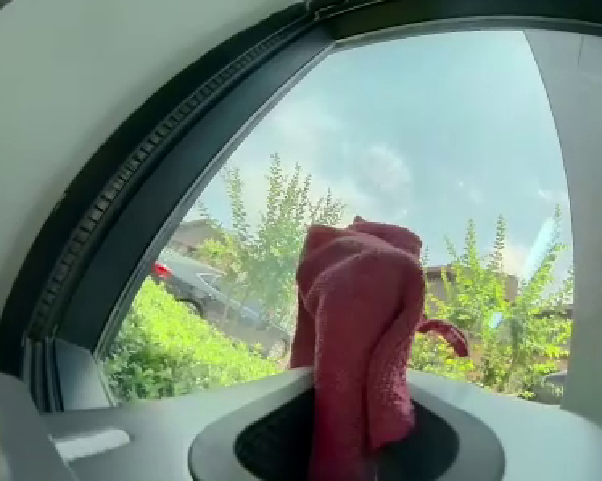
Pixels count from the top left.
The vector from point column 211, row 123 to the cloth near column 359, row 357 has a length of 15.1 inches.
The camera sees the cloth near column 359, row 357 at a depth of 3.1 inches.
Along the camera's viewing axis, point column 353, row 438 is 2.7 inches out.
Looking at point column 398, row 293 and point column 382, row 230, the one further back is point column 382, row 230.
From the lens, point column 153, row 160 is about 11.9 inches away.
